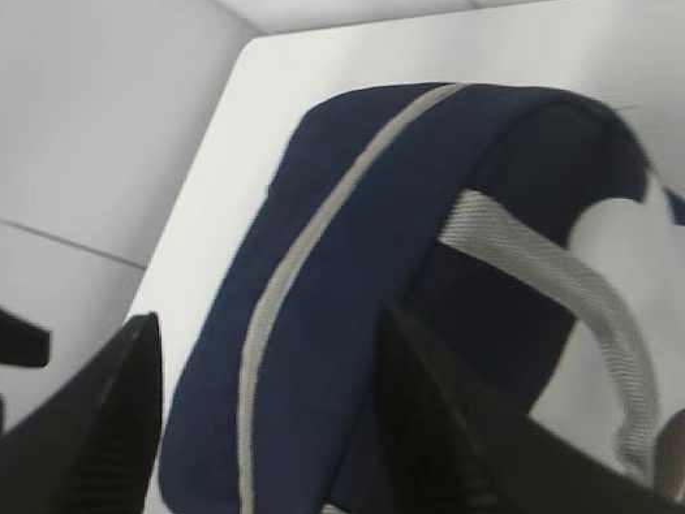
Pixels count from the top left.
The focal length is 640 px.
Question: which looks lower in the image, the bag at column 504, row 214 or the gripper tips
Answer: The gripper tips are lower in the image.

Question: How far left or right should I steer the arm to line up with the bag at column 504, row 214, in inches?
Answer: I'd say 3.4 inches right.

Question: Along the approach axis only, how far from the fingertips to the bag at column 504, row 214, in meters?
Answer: Approximately 0.104 meters.

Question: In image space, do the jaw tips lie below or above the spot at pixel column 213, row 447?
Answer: In the camera image, the jaw tips are above the spot at pixel column 213, row 447.

